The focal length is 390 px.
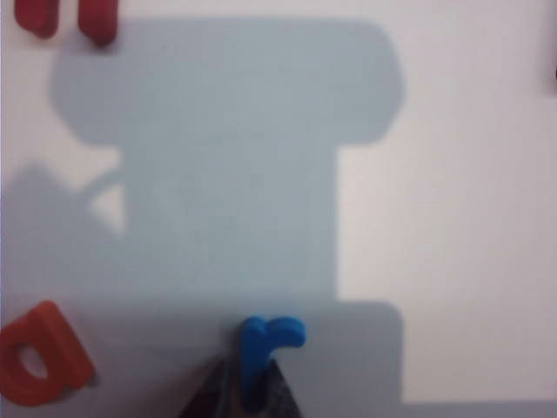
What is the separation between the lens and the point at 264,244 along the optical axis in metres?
0.098

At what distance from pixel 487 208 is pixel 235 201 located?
2.45 inches

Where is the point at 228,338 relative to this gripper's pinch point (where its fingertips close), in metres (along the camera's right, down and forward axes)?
(-0.005, -0.004, 0.006)

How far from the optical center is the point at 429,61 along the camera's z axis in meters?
0.093

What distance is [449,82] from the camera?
94 millimetres

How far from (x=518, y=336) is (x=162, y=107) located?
0.107 metres

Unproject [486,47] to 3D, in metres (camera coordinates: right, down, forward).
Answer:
(0.048, -0.038, 0.093)

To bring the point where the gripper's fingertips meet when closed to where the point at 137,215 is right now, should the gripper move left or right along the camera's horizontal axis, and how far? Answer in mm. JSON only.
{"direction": "left", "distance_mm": 27}

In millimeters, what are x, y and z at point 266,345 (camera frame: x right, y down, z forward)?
(-4, 34, 97)

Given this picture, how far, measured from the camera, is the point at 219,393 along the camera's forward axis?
82 millimetres

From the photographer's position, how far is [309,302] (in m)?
0.101

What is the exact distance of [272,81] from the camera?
9.3cm

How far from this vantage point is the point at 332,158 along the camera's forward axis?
0.096m

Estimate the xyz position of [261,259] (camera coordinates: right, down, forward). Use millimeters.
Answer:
(-6, 13, 99)

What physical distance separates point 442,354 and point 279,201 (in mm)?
59

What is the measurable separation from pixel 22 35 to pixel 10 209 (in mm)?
41

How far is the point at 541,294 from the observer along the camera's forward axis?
10.2cm

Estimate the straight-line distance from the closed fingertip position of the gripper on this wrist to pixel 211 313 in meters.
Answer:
0.015

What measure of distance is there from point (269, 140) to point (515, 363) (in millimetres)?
87

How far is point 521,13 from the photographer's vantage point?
3.64 inches
